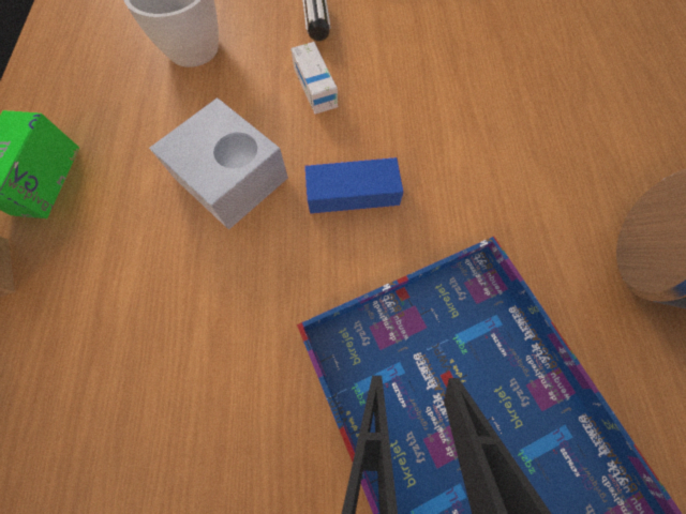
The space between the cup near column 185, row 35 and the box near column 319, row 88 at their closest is 6.3 centimetres.
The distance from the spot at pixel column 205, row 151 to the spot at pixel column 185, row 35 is 11.0 centimetres.
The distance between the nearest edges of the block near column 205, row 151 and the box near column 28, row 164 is 7.7 centimetres.
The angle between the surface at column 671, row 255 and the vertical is 0°.
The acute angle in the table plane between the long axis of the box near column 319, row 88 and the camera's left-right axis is 69°.
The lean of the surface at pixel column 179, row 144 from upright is 90°.
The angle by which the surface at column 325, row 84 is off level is 2°.
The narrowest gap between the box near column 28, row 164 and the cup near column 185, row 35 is 9.4 centimetres.
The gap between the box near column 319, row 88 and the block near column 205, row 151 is 5.4 centimetres.
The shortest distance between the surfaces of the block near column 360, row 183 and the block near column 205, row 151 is 1.4 centimetres.
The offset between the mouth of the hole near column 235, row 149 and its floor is 0.6 centimetres.
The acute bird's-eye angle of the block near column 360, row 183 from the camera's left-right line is 6°.
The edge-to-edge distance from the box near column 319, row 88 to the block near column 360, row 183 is 5.9 centimetres.
